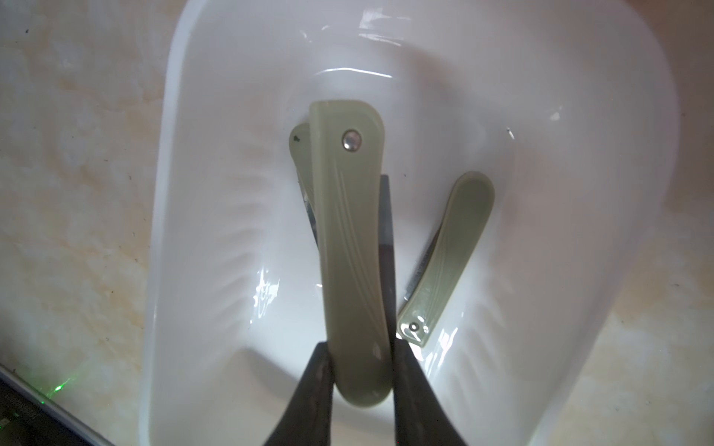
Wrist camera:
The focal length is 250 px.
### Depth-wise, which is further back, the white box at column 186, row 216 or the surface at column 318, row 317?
The surface at column 318, row 317.

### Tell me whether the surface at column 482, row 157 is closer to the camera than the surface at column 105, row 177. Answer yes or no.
Yes.

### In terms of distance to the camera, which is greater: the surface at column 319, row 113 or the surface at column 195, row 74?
The surface at column 195, row 74.

